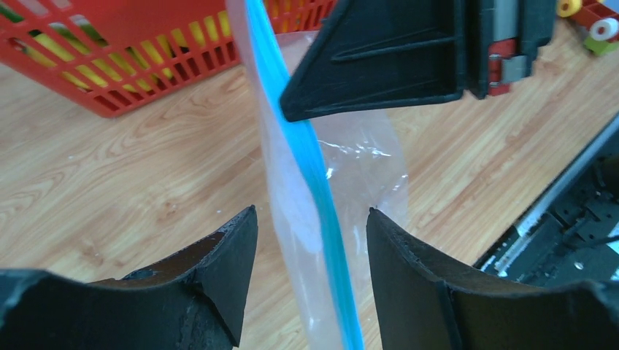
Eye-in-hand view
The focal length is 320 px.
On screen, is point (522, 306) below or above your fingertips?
Below.
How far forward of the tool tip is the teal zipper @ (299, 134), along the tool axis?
36 millimetres.
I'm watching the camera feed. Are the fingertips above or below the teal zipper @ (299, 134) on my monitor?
Below.
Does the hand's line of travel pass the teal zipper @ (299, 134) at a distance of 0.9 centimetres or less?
No
